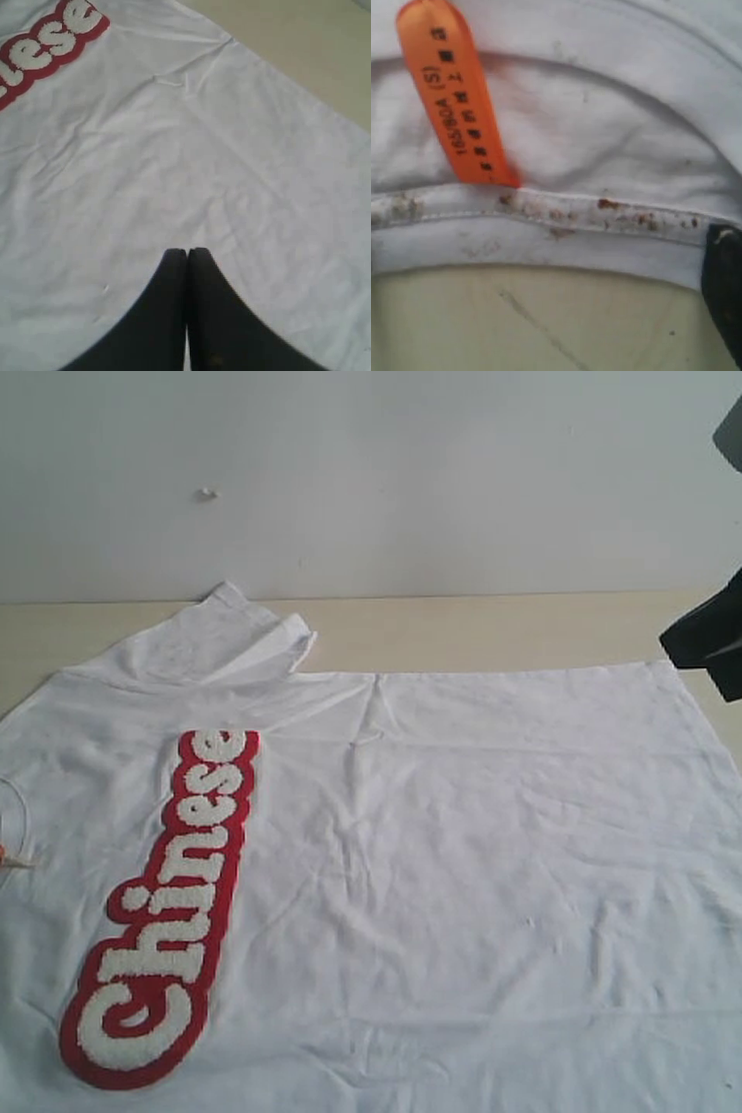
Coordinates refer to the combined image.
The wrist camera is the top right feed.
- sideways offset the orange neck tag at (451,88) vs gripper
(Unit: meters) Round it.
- 0.02 m to the left
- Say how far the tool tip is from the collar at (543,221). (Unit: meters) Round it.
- 0.01 m
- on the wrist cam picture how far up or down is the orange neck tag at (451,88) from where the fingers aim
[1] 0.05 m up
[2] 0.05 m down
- 1
